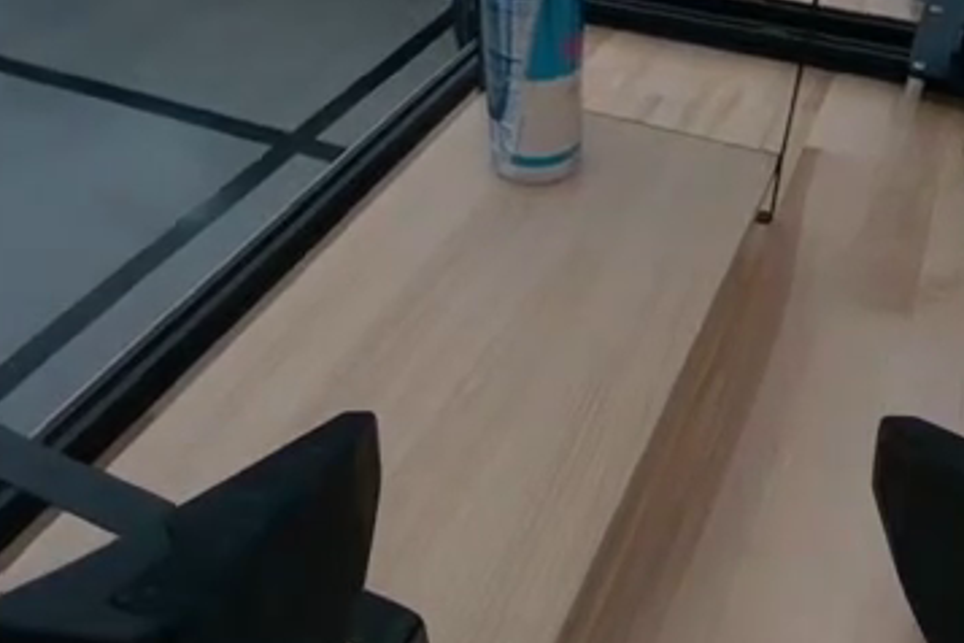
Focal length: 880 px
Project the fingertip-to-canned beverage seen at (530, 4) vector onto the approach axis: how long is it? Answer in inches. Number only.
14.2
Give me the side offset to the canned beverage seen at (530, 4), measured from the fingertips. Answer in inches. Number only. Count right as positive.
-1.2
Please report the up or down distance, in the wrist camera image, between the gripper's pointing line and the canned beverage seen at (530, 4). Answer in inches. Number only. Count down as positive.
-2.0
